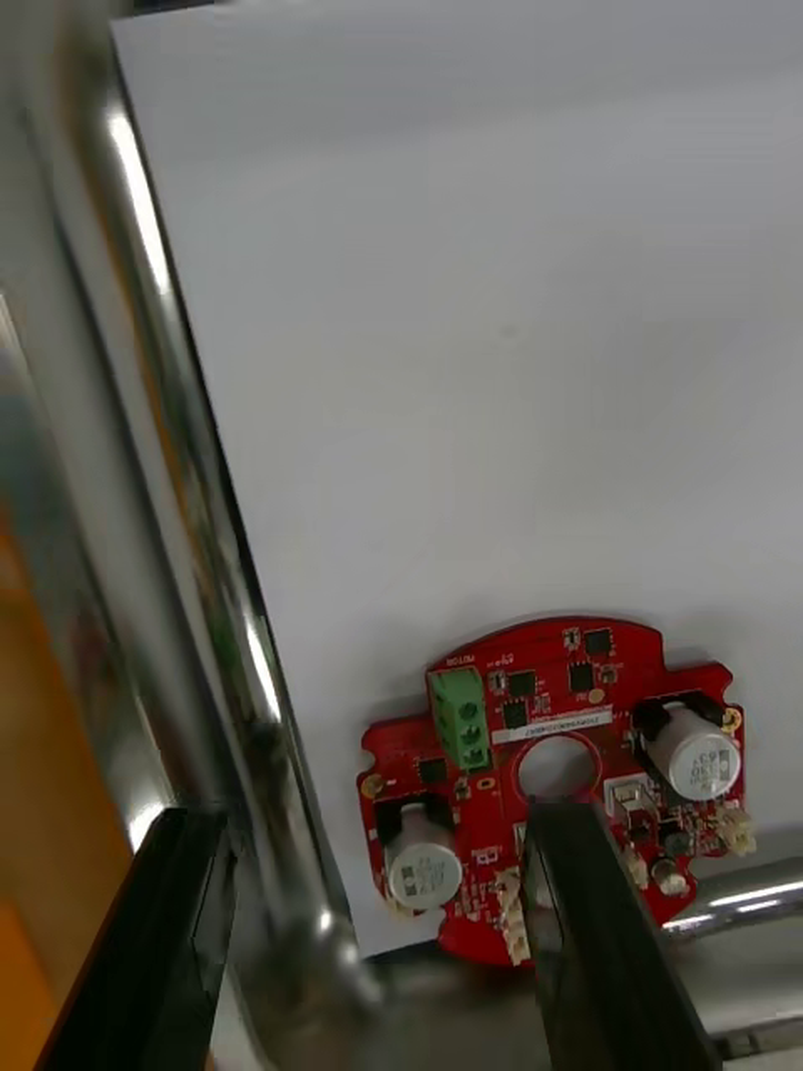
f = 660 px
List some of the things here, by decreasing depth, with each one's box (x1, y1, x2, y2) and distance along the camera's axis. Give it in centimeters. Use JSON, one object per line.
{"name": "red circuit board", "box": [358, 616, 744, 964], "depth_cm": 14.6}
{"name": "white paper sheet", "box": [117, 0, 803, 952], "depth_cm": 12.3}

